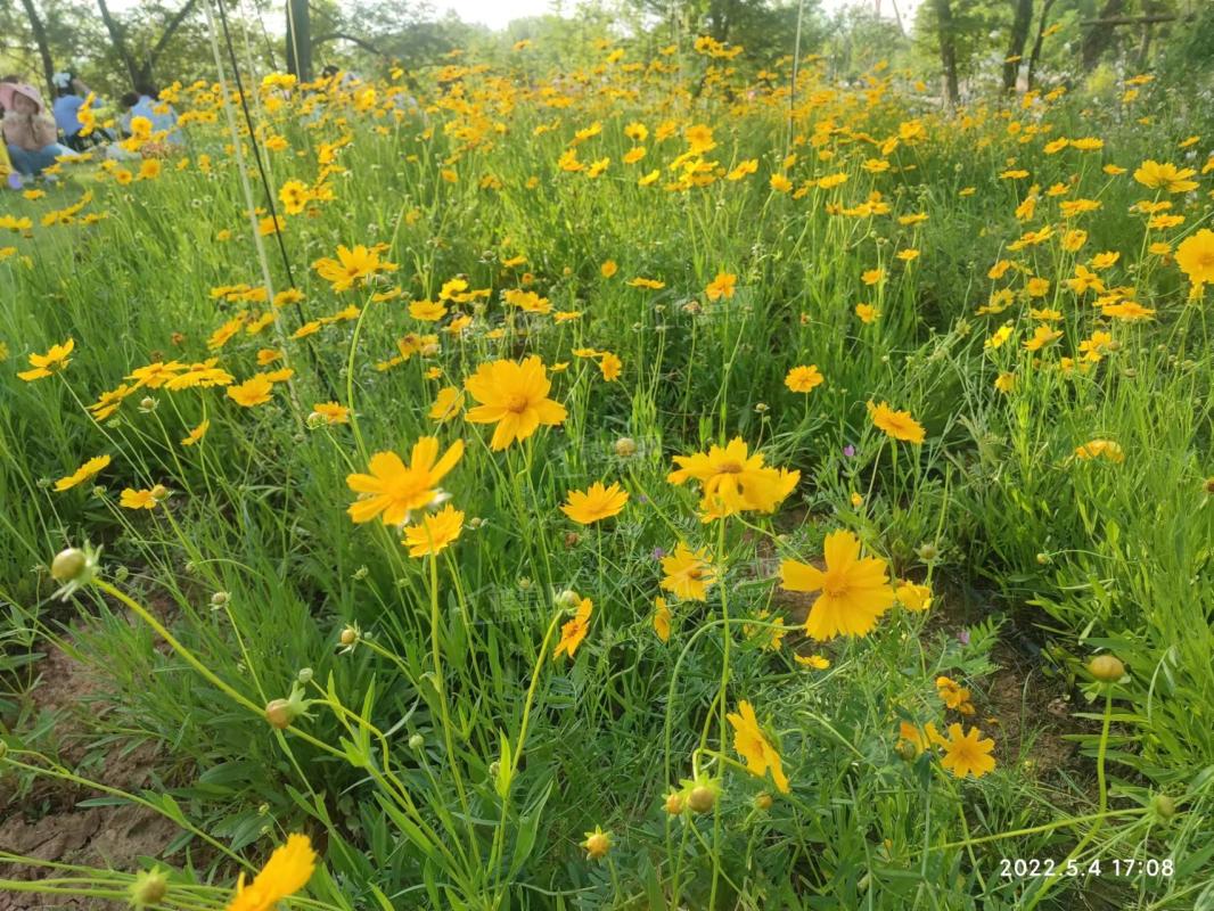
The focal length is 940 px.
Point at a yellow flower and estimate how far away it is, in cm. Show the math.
Position in the image: (735, 478)
Edges: (672, 472), (792, 491)
Size in pixels = √((792 - 672)² + (491 - 472)²) = 121 px
Actual size ≈ 6.0 cm
Distance = focal length · actual size / size in pixels = 940 · 6.0 / 121 = 46.6 cm
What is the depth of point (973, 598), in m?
0.64
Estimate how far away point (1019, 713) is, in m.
0.58
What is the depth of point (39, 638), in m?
0.66
